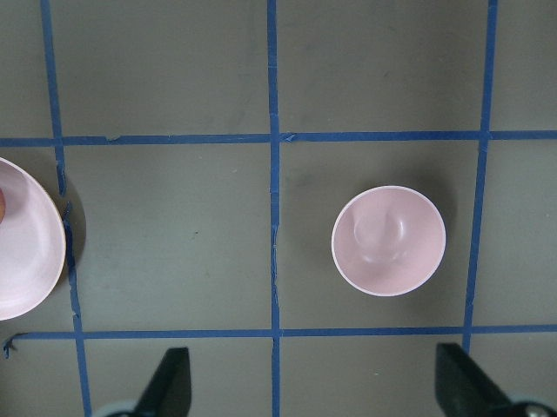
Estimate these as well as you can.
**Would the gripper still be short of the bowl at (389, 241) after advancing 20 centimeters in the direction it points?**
yes

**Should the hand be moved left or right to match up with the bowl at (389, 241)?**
Easy: right.

